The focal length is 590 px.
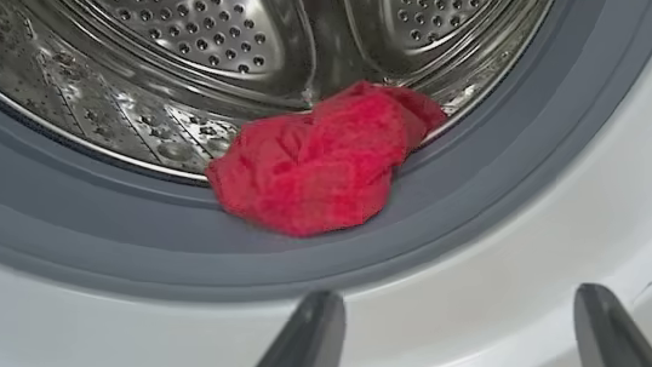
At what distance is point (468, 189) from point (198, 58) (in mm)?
425

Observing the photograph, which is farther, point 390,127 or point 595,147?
point 390,127

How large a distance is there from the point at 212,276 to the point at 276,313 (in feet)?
0.11

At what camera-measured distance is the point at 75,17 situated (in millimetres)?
595

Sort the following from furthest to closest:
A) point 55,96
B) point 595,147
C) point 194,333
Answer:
point 55,96, point 194,333, point 595,147

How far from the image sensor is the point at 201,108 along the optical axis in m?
0.61

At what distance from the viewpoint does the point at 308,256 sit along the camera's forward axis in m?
0.27

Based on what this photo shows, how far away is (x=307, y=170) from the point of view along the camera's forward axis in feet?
0.94

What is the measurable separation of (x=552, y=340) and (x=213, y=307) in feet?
0.53

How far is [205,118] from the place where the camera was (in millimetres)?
592

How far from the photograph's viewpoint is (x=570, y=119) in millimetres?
225

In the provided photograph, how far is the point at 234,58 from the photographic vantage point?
1.996 feet

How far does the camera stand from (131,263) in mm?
270

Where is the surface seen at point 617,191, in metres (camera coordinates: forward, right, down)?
(0.245, 0.129, 0.003)

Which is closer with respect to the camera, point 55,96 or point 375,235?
point 375,235

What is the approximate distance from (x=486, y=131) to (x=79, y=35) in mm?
446

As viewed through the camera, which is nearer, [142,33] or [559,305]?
[559,305]

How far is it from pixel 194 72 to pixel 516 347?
17.31 inches

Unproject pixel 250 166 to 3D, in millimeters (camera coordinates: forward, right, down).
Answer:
(302, -34, -7)

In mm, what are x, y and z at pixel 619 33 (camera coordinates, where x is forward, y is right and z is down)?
(205, 107, -57)

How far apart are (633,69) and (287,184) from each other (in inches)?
6.23

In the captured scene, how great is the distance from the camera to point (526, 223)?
0.26 m

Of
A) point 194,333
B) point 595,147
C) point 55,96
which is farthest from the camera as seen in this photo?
point 55,96
